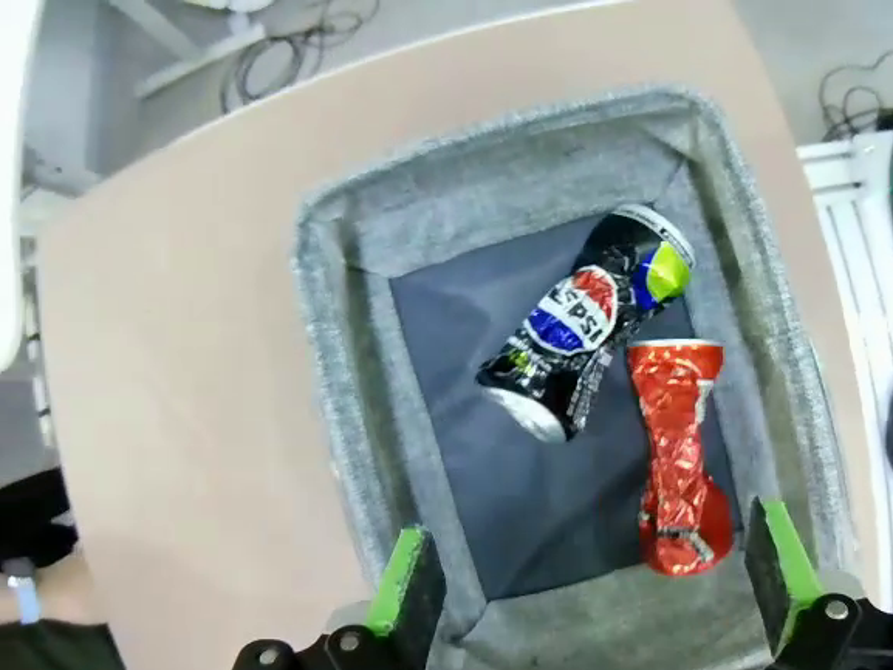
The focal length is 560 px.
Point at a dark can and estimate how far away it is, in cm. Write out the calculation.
Location: (633, 266)
Opposite edges: (516, 416), (672, 224)
Span in pixels = √((672 − 516)² + (416 − 224)²) = 247 px
Physical span ≈ 12.9 cm
Distance = focal length × physical span / span in pixels = 560 × 12.9 / 247 = 29.2 cm
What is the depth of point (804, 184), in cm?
30.1
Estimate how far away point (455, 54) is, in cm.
32.7
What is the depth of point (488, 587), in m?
0.321
